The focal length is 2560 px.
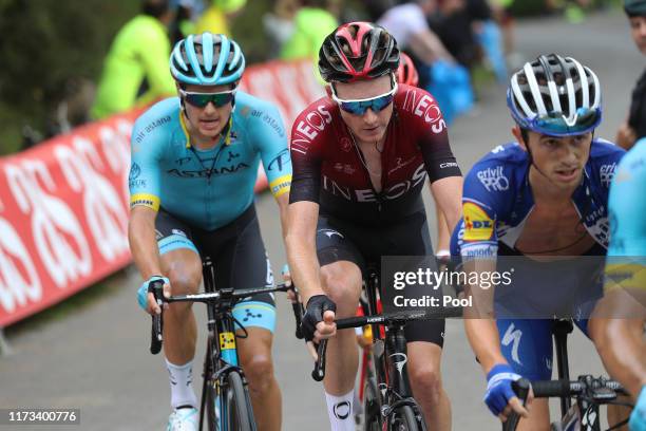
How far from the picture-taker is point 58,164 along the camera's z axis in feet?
70.3

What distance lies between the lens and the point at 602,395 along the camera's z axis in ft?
27.5

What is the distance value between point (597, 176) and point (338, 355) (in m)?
2.51

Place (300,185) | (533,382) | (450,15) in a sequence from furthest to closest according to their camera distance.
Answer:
(450,15) → (300,185) → (533,382)

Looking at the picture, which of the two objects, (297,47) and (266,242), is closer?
(266,242)

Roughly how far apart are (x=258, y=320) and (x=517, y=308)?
2.37 meters

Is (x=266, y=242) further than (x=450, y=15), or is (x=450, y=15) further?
(x=450, y=15)

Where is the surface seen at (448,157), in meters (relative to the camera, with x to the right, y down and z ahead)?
(0.56, -0.26, 11.41)

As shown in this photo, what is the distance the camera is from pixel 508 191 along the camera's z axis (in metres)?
9.72

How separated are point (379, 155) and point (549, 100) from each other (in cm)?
254

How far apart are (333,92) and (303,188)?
46cm

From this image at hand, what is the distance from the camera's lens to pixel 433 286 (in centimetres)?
1185

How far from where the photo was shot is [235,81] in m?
12.3

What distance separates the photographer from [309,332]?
996cm

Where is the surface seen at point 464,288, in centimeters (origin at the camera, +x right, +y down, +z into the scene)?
(54, 28, 977)

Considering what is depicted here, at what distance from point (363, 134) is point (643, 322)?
2.67m

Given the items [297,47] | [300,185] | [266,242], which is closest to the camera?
[300,185]

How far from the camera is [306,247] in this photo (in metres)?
10.9

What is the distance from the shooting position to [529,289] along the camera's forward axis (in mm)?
10297

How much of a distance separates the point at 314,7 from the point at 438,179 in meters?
18.2

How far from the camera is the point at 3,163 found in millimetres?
19937

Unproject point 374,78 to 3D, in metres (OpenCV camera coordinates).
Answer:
(0.22, -0.58, 10.76)

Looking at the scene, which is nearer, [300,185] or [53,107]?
[300,185]
